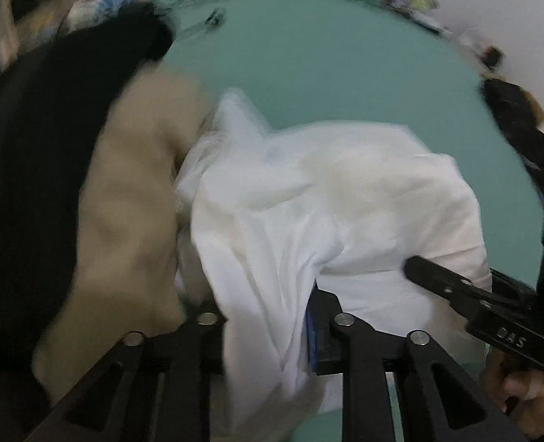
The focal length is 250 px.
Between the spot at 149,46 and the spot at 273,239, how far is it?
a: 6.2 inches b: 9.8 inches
a

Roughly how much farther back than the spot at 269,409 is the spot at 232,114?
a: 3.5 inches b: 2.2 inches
a

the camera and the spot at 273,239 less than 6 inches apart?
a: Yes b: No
a

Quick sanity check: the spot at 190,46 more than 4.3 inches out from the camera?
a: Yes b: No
a

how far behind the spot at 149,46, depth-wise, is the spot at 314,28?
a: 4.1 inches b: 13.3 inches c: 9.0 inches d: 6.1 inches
c

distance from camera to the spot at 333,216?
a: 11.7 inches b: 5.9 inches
b

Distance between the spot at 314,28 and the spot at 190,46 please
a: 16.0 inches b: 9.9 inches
b

